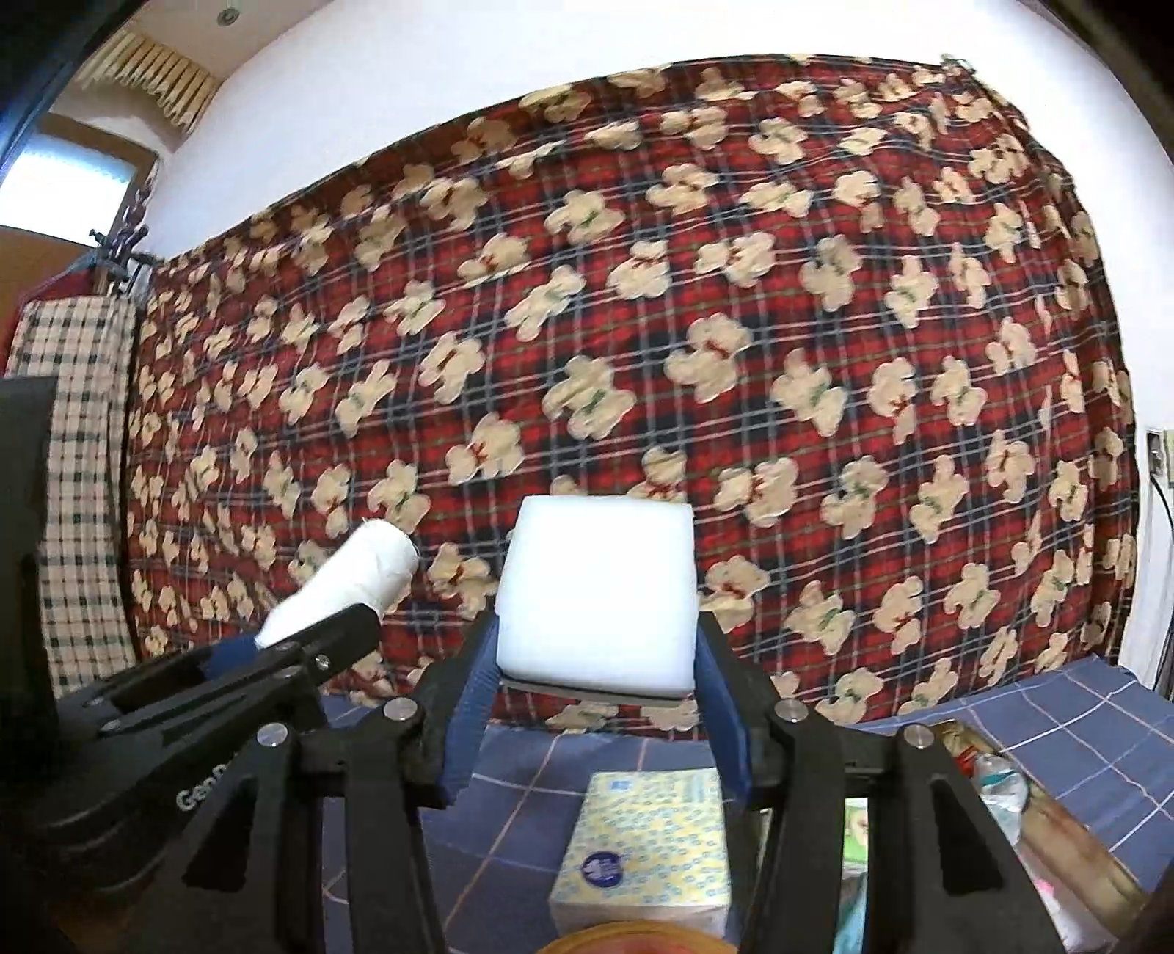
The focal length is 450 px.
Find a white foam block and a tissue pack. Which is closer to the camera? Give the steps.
White foam block: at (596, 597), depth ≈ 11.5 cm
Tissue pack: at (646, 853), depth ≈ 19.3 cm
Compare the depths: 11.5 < 19.3
Closer to the camera: white foam block
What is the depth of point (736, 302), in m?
0.347
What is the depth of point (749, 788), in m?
0.061
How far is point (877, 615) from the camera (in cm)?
36.5
